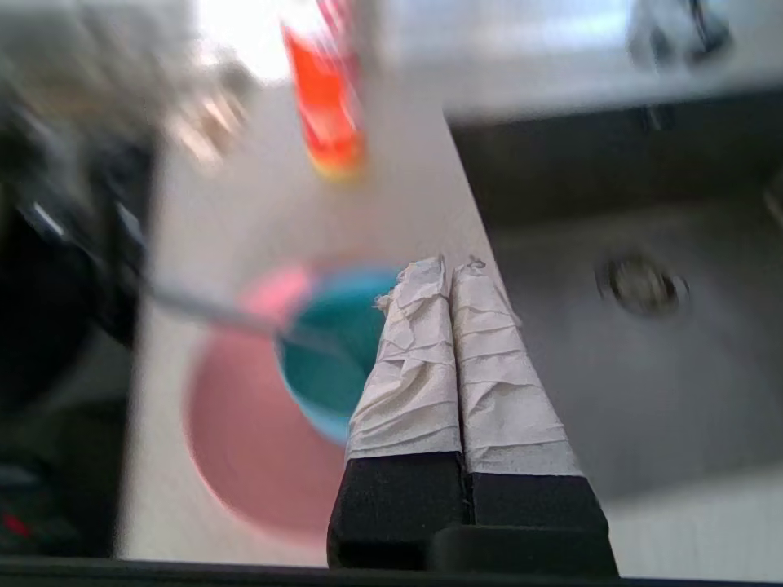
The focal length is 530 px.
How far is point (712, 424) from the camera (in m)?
0.59
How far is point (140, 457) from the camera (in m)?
0.35
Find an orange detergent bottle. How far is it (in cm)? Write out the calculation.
Location: (326, 127)
Edge pixels: (296, 91), (356, 86)
Apparent size = √((356 - 296)² + (91 - 86)²) = 60 px
Actual size ≈ 5.2 cm
Depth = focal length × actual size / apparent size = 530 × 5.2 / 60 = 45.9 cm
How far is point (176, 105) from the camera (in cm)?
55.9
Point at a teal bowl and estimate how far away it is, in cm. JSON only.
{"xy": [326, 377], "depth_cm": 35.9}
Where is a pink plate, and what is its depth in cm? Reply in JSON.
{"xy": [268, 463], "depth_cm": 33.9}
